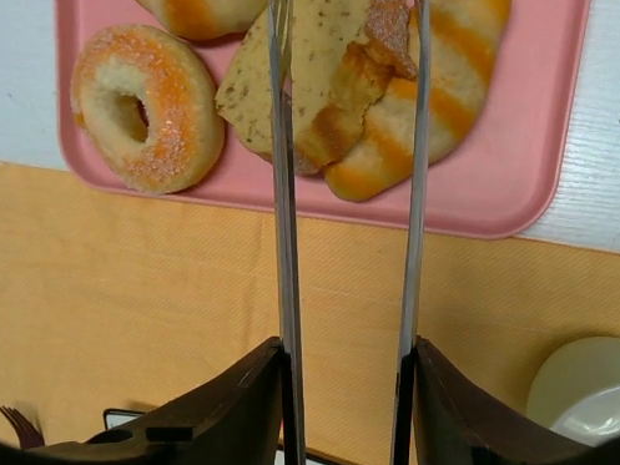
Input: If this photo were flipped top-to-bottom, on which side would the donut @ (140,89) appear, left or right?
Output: left
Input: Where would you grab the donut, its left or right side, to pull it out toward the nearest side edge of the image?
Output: left
